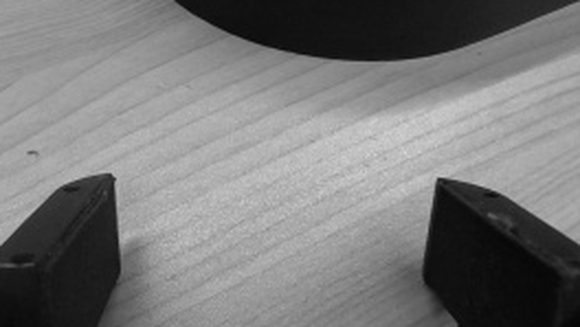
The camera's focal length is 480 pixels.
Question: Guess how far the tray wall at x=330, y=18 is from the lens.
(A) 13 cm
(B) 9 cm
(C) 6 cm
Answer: (A)

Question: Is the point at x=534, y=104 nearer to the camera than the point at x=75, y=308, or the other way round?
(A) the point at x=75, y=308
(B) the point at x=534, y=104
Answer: (A)

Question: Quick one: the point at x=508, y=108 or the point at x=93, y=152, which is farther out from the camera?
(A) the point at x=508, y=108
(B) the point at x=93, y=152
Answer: (A)

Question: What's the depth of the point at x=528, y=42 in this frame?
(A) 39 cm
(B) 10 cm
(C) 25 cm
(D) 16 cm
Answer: (D)

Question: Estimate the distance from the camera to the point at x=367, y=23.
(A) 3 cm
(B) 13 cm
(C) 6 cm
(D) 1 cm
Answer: (B)

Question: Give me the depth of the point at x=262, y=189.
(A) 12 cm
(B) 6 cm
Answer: (A)

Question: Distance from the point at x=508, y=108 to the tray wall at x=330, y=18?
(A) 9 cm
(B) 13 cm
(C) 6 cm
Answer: (C)

